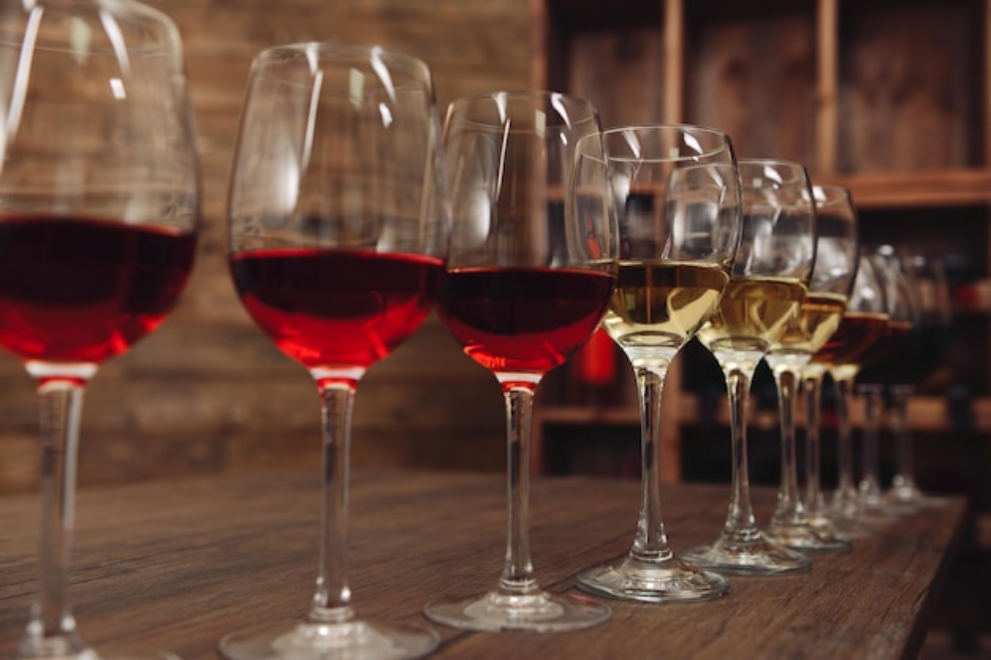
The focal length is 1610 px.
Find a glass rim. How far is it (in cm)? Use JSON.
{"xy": [337, 54], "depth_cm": 57.2}
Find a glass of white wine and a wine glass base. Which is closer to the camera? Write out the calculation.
Glass of white wine: pixel (664, 315), depth ≈ 73.4 cm
Wine glass base: pixel (520, 613), depth ≈ 61.2 cm
Comparison: 61.2 < 73.4
Answer: wine glass base
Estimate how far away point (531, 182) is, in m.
0.65
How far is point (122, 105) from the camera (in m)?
0.53
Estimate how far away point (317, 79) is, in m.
0.57
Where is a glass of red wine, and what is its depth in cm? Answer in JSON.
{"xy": [524, 301], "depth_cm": 64.2}
